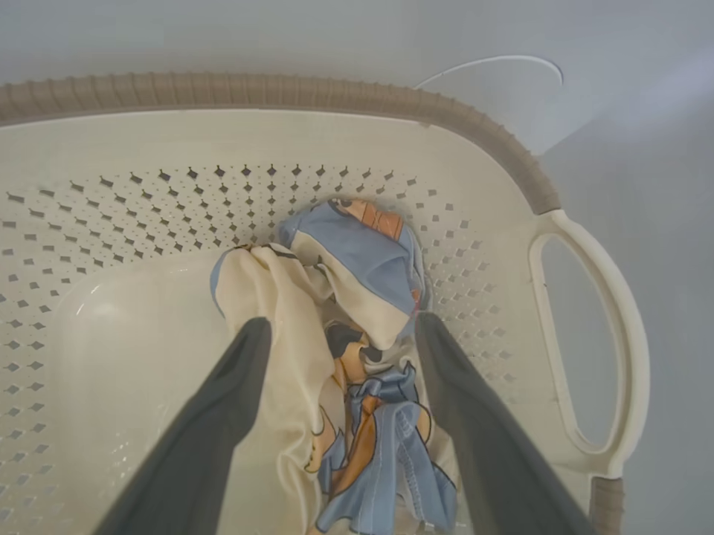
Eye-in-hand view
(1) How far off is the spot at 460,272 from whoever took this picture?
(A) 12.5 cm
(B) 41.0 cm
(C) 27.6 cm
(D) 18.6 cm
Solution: D
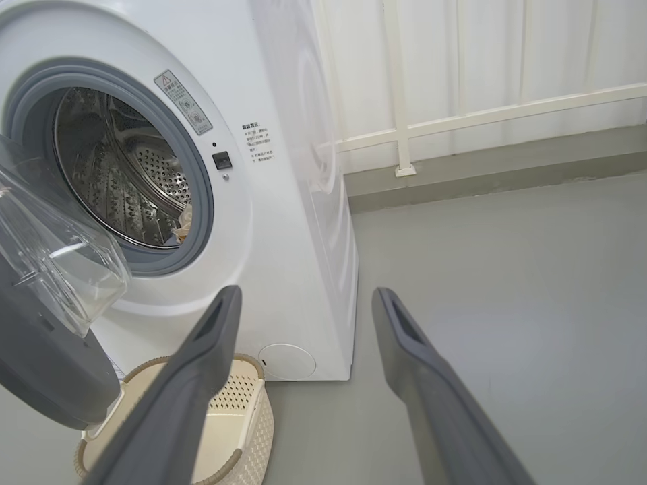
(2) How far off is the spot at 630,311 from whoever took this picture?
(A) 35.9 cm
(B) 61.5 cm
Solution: B
